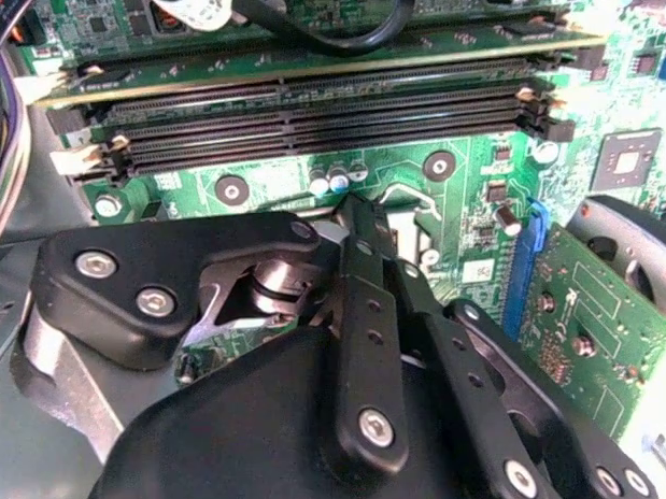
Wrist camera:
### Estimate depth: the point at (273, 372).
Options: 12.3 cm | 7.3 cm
7.3 cm

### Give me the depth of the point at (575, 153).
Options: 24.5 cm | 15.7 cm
15.7 cm

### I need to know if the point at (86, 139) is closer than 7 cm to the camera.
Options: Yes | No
No

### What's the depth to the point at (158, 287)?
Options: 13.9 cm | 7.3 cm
7.3 cm

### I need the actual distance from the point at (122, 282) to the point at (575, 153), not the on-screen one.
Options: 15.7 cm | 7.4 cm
15.7 cm

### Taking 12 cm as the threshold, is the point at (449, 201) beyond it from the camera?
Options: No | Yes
Yes

